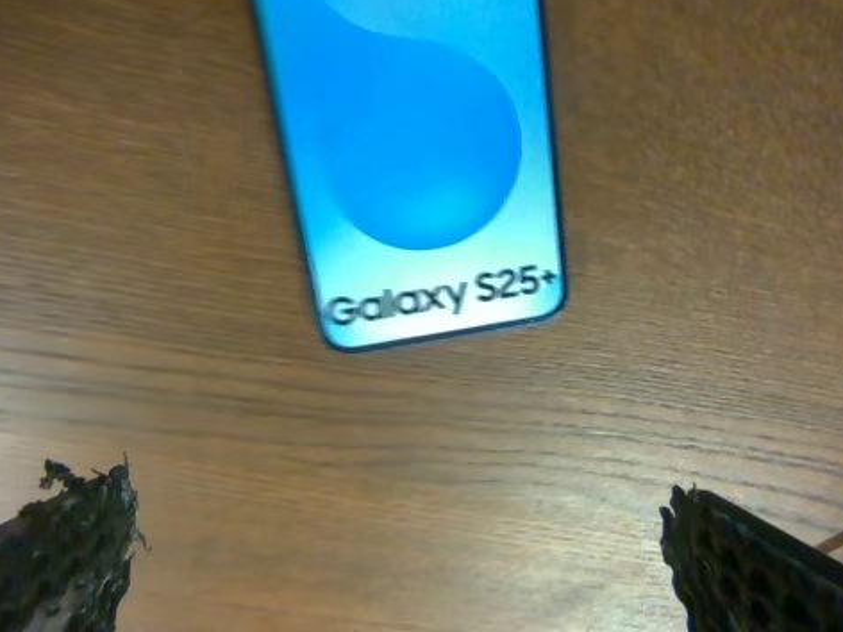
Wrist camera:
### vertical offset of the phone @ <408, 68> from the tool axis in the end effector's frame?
Up: 6.2 centimeters.

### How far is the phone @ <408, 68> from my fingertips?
~11.7 centimeters.

